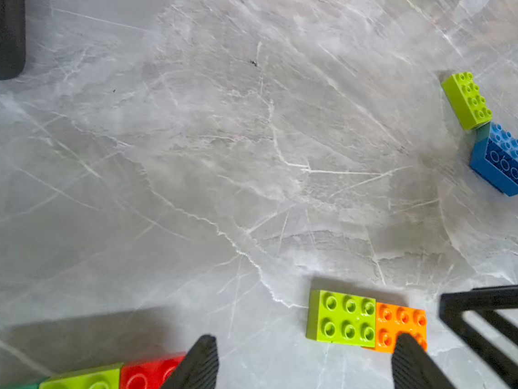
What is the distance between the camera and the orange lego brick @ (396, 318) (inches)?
9.4 inches
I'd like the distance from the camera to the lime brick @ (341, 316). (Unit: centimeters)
22.3 centimeters
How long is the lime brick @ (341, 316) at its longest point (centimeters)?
5.2 centimeters
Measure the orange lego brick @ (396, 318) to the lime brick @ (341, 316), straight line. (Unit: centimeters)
4.8 centimeters
